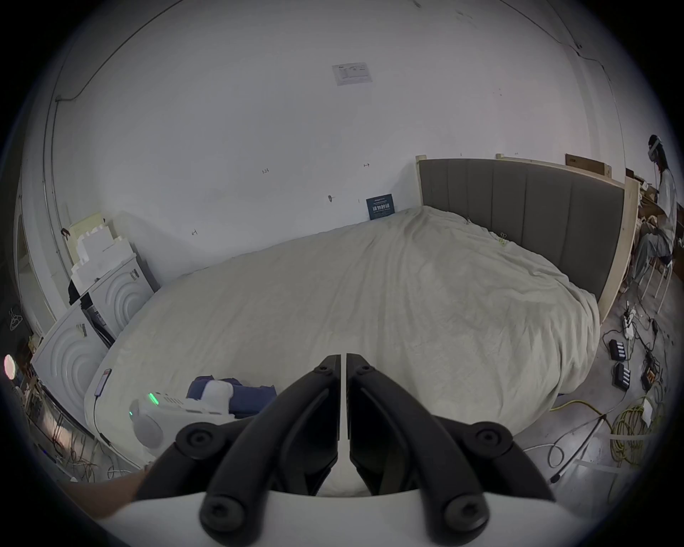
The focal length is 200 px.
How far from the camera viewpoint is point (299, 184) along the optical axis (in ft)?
3.74

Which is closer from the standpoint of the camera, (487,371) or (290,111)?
(487,371)

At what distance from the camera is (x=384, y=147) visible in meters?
1.09

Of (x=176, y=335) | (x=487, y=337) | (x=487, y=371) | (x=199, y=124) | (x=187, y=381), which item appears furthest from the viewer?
(x=199, y=124)

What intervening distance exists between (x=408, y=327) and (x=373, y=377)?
369 millimetres

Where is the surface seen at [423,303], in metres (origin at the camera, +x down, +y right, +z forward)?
(0.073, 0.198, 0.466)

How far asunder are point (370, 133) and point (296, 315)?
3.735ft

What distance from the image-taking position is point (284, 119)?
3.078 feet

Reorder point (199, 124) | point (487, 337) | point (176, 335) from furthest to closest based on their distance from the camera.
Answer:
point (199, 124)
point (176, 335)
point (487, 337)

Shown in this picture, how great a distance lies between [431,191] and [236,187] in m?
1.17

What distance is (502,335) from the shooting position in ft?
1.04

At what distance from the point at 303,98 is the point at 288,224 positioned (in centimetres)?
81.4

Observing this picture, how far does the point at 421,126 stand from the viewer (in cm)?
103.4

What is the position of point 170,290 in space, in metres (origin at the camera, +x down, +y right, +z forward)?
(0.105, -1.110, 1.002)

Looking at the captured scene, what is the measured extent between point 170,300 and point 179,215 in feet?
2.04

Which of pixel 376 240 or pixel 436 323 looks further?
pixel 376 240

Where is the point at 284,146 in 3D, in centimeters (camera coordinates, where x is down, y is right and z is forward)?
(-75.8, -34.3, 101.7)

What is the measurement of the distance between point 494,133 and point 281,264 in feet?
6.13

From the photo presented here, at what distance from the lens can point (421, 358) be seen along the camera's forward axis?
0.34 m

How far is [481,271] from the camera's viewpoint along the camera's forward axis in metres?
0.49

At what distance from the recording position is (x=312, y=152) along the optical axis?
1.06m

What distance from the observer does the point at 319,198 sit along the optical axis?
3.924 ft

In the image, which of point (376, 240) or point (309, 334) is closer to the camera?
point (309, 334)
